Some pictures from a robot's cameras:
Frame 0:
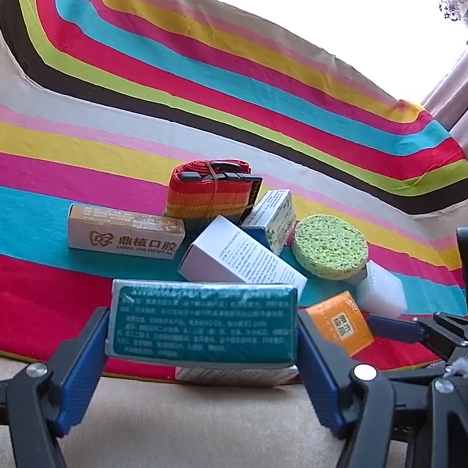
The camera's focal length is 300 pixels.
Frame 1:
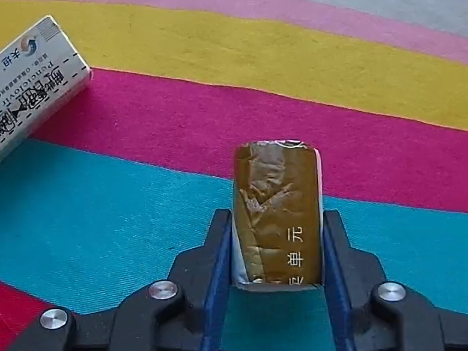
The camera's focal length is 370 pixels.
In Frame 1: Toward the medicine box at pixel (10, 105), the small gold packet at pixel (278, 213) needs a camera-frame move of 11 cm to the left, 3 cm up and 1 cm forward.
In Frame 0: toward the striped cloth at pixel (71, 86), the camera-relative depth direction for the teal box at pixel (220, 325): farther
